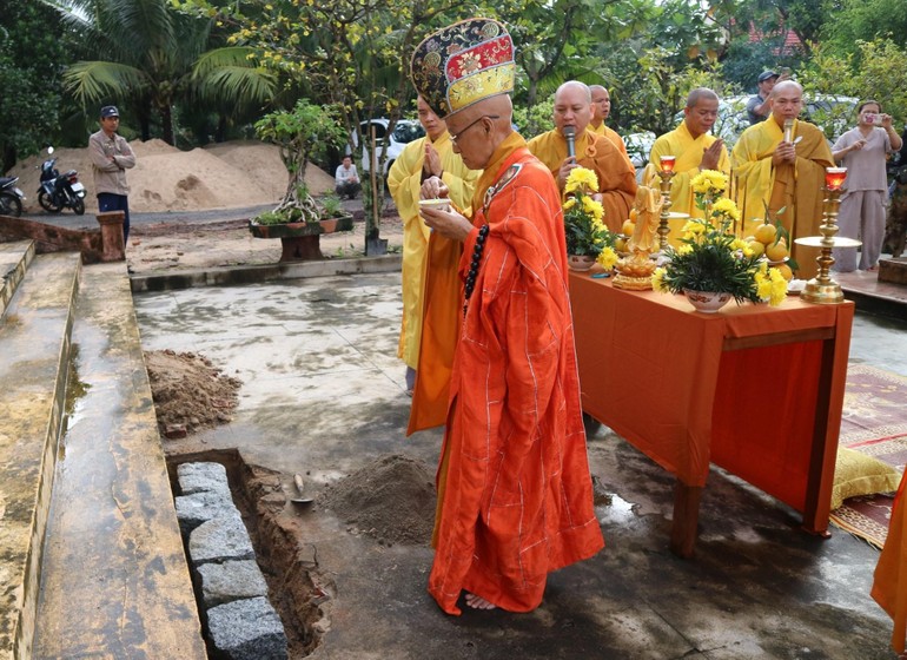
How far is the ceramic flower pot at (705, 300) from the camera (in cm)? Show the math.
Edge pixels: (683, 294), (732, 297)
True span ≈ 17.6 cm
Apparent span = √((732 - 683)² + (297 - 294)²) = 49 px
Focal length ≈ 790 px
Depth = focal length × true span / apparent span = 790 × 17.6 / 49 = 283.8 cm
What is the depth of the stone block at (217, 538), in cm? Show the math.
Edge pixels: (187, 544), (252, 544)
True span ≈ 23.8 cm
Apparent span = 252 - 187 = 65 px
Depth = focal length × true span / apparent span = 790 × 23.8 / 65 = 289.3 cm
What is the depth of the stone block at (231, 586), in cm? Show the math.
Edge pixels: (200, 589), (263, 575)
True span ≈ 21.8 cm
Apparent span = √((263 - 200)² + (589 - 575)²) = 65 px
Depth = focal length × true span / apparent span = 790 × 21.8 / 65 = 265.0 cm
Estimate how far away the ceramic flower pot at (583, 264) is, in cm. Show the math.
Edge pixels: (567, 261), (595, 262)
True span ≈ 13.4 cm
Apparent span = √((595 - 567)² + (262 - 261)²) = 28 px
Depth = focal length × true span / apparent span = 790 × 13.4 / 28 = 378.1 cm
